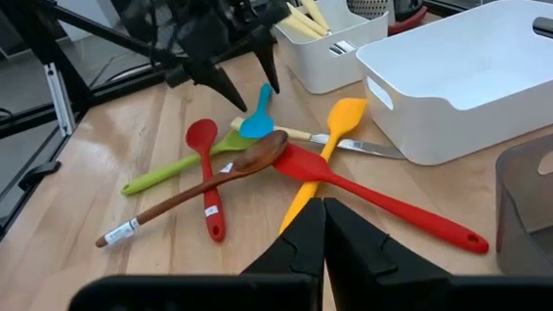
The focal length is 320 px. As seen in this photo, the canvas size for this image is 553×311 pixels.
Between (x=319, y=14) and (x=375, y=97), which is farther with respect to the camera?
(x=319, y=14)

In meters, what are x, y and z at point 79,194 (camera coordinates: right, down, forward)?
(-0.268, 0.053, 0.441)

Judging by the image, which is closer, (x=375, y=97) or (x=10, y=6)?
(x=375, y=97)

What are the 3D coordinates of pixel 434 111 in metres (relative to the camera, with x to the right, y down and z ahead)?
(0.129, -0.036, 0.254)

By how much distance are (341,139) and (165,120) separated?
32.5cm

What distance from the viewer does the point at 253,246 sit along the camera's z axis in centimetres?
28.4

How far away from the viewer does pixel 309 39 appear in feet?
1.715

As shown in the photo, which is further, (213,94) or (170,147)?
(213,94)

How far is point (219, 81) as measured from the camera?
42.5cm

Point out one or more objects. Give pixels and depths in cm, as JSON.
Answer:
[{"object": "wooden spoon", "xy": [201, 186], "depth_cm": 33.7}]

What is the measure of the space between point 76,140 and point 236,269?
19.00 inches

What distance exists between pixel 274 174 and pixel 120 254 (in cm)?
17.7

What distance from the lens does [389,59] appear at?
0.352 metres

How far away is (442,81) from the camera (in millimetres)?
380

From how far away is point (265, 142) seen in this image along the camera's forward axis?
13.46 inches

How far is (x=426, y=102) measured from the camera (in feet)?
0.819

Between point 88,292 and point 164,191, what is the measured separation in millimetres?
372

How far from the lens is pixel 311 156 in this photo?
0.327 m
